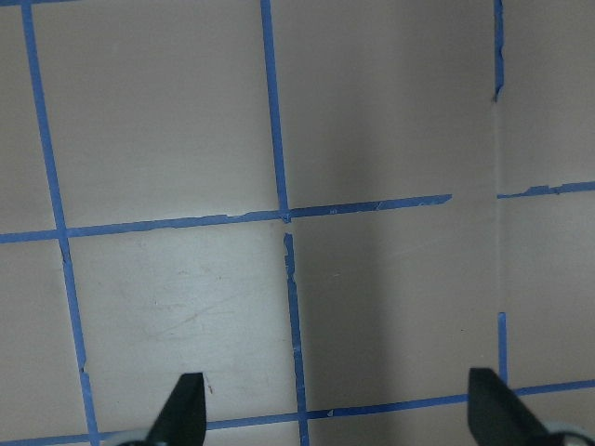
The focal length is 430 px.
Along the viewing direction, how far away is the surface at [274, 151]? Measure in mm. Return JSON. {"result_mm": 466}
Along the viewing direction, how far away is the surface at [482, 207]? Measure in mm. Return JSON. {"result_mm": 486}
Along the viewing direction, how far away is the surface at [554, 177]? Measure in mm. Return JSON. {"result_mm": 487}
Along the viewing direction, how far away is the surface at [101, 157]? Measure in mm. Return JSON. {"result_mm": 456}
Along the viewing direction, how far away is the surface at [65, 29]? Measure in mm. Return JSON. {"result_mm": 438}
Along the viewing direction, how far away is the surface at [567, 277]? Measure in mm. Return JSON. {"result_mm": 503}
